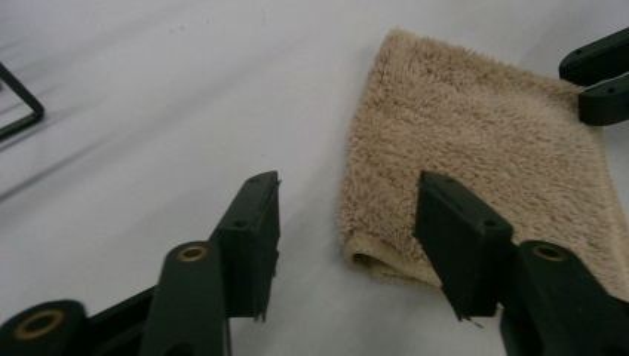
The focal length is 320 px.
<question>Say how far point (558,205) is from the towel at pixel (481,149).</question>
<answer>Around 3.8 centimeters, point to point.</answer>
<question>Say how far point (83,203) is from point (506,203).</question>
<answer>Around 17.2 centimeters, point to point.</answer>
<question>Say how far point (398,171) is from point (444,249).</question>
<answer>Around 5.2 centimeters, point to point.</answer>
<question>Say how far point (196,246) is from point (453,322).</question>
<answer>Around 10.9 centimeters, point to point.</answer>
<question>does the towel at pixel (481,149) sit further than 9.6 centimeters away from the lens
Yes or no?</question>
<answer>Yes.</answer>
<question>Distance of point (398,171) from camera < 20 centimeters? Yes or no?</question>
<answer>Yes.</answer>
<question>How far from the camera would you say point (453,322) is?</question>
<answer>The depth is 12.9 centimeters.</answer>
